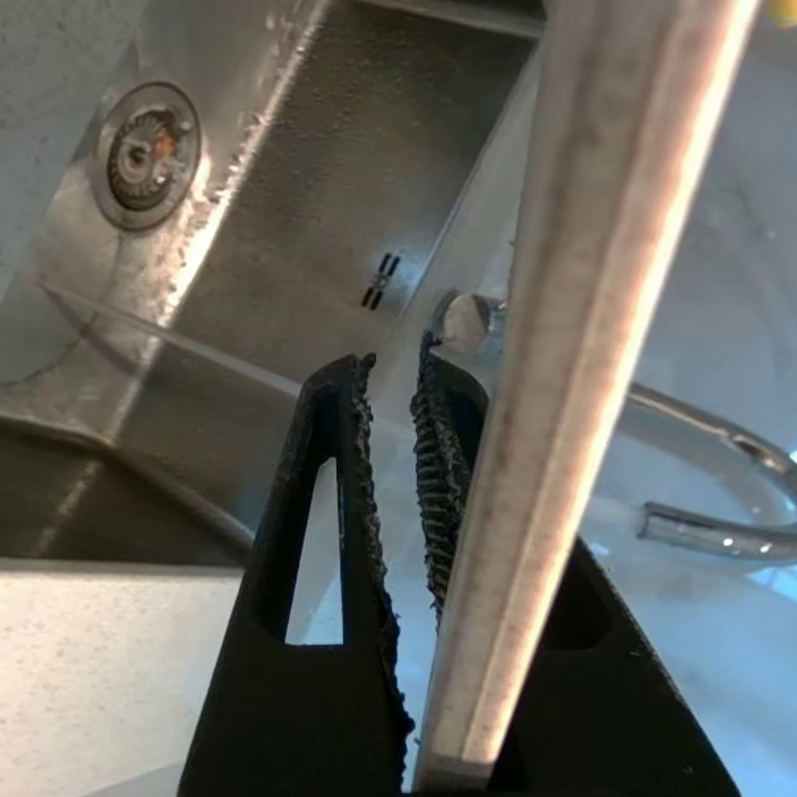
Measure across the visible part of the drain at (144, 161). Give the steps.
Actual span ≈ 11.4 cm
Edge pixels: (122, 228), (170, 85)
Span in the image = √((170 - 122)² + (228 - 85)²) = 151 px
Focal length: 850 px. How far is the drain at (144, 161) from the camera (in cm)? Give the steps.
Distance = focal length · actual span / span in the image = 850 · 11.4 / 151 = 64.2 cm
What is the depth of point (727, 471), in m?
0.680
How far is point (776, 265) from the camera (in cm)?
70.2
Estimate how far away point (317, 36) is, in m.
0.757
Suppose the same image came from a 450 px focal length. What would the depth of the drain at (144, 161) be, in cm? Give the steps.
Distance = focal length · actual span / span in the image = 450 · 11.4 / 151 = 34.0 cm
